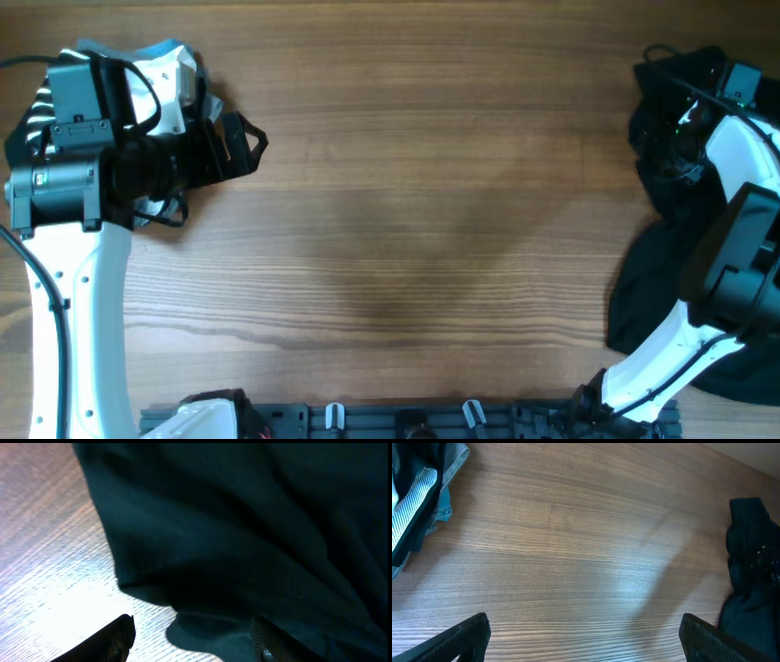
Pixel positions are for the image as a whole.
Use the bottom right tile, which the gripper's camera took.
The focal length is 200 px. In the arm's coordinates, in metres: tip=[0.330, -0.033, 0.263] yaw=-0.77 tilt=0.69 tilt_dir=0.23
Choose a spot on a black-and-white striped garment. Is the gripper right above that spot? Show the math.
Black-and-white striped garment: pixel (414, 504)
Where the gripper would land: (521, 587)
Offset right in the image: about -0.133 m
Offset up in the image: about 0.102 m
Image right, in the arm's axes = (cos(yaw), sin(yaw)) = (cos(-0.77), sin(-0.77)) = (0.718, -0.696)
Image up, in the arm's axes = (-sin(yaw), cos(yaw)) = (0.696, 0.718)
Move = offset right * image right + offset up * image up = -0.133 * (0.718, -0.696) + 0.102 * (0.696, 0.718) = (-0.025, 0.166) m
Goal = tip + move = (0.330, -0.033) + (-0.025, 0.166) = (0.305, 0.133) m
Length of the move = sqrt((-0.025)^2 + 0.166^2) = 0.168 m
Lined up (within 0.02 m)? 0.168 >= 0.02, so no
